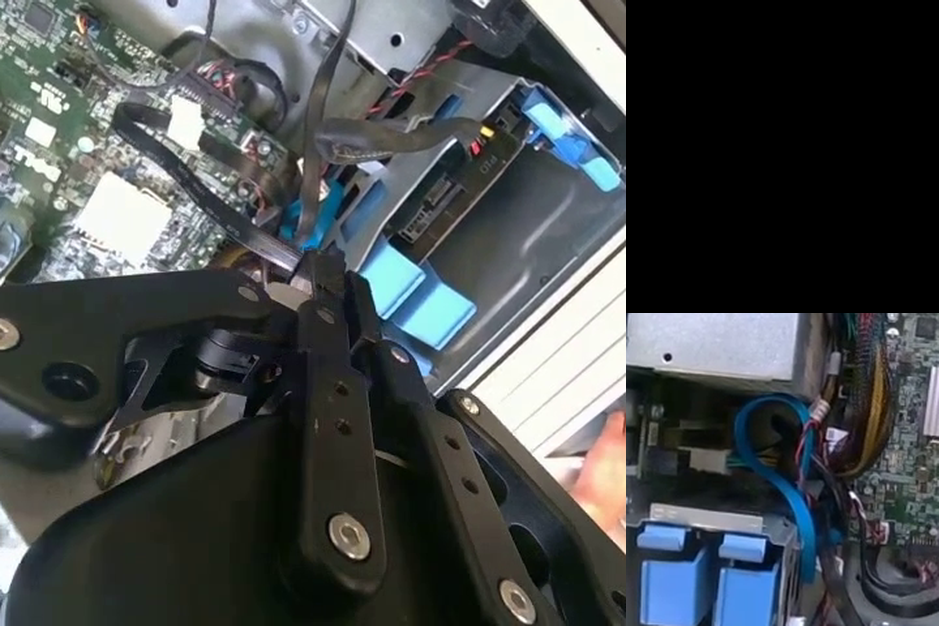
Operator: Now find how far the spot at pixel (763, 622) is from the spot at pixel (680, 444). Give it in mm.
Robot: About 89 mm
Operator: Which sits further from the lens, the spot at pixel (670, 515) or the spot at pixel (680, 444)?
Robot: The spot at pixel (680, 444)
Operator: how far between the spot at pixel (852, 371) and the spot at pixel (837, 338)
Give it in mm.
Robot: About 21 mm
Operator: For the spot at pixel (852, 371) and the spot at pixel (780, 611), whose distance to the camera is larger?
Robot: The spot at pixel (852, 371)
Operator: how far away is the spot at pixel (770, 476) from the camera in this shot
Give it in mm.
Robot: About 261 mm
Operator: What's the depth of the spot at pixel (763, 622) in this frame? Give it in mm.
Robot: About 207 mm
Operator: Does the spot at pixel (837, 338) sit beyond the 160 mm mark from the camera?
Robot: Yes
